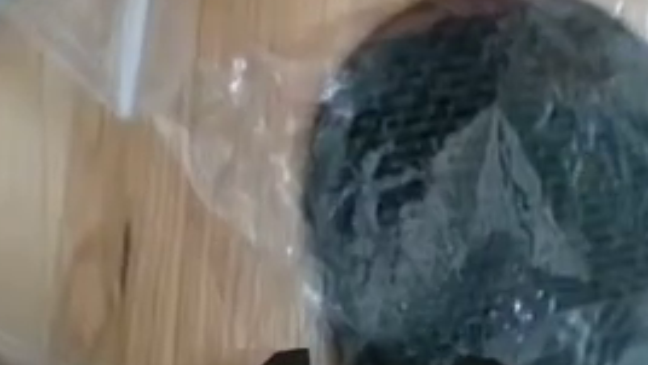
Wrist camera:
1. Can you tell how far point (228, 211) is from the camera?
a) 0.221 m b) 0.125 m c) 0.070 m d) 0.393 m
b)
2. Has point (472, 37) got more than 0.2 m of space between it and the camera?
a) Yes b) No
b)
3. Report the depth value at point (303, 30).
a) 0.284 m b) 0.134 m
b)
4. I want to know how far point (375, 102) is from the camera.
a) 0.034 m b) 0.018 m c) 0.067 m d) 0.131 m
d)
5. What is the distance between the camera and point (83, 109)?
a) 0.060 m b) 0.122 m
b)
